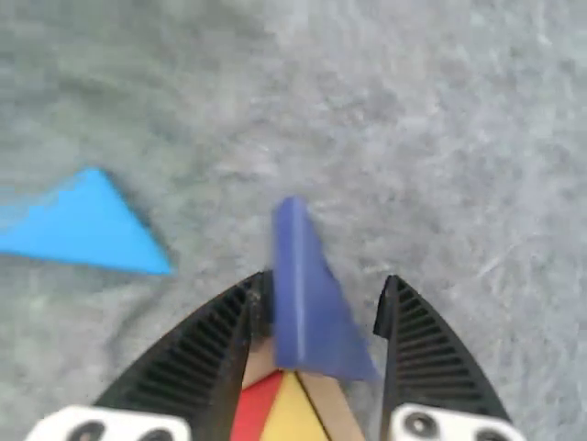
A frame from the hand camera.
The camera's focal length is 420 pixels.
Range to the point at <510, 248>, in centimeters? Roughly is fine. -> 17 cm
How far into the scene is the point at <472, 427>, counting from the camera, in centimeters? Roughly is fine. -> 7 cm
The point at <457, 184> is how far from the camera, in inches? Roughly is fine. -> 6 in
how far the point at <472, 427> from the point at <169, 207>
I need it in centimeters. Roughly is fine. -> 10 cm
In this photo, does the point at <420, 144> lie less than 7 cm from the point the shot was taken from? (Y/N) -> N
